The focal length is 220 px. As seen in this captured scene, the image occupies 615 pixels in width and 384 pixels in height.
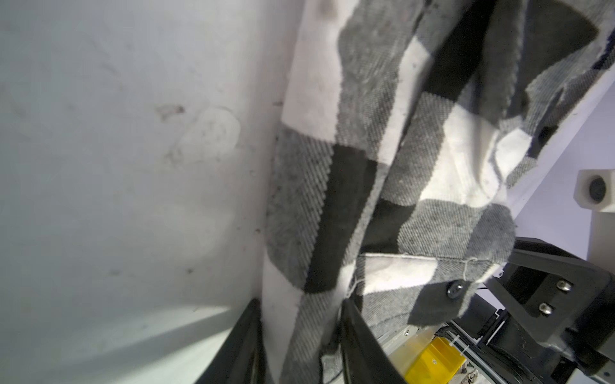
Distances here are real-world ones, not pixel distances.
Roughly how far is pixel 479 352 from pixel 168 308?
0.448 m

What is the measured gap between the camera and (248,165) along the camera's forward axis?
0.206 ft

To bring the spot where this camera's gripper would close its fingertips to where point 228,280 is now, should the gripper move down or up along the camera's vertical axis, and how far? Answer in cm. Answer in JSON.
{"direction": "up", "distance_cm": 2.0}

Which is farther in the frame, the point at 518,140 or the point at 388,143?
the point at 518,140

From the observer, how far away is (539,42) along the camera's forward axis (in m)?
0.074

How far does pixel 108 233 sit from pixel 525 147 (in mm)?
175

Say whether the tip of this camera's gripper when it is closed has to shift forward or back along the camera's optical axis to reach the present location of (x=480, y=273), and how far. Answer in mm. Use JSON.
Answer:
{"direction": "forward", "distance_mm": 26}

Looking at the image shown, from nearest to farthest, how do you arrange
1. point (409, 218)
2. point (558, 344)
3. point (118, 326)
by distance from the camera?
point (118, 326) → point (409, 218) → point (558, 344)

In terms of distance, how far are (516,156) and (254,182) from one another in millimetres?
137

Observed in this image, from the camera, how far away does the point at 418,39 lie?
2.39 inches

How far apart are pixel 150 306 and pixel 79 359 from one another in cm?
2.1

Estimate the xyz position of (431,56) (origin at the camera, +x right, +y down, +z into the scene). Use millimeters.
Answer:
(39, -37, 65)

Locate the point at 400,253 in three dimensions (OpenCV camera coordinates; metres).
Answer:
(0.047, 0.029, 0.103)

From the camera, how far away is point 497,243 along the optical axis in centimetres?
11.5

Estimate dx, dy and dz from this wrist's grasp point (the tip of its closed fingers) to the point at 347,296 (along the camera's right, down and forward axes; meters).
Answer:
(0.020, -0.007, 0.001)

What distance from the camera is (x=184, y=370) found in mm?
88

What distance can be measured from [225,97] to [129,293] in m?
0.057

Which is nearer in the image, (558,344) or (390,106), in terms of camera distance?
(390,106)

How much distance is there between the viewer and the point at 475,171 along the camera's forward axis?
85 millimetres

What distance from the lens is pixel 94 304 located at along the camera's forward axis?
0.057m

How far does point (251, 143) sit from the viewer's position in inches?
2.38

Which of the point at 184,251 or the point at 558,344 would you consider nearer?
the point at 184,251

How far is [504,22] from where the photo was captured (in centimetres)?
6.1

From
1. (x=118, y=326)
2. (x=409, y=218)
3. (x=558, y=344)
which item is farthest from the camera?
(x=558, y=344)

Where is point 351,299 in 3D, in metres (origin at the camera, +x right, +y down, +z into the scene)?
(0.022, 0.047, 0.099)

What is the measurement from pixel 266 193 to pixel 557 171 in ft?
2.392

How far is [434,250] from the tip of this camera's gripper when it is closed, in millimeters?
70
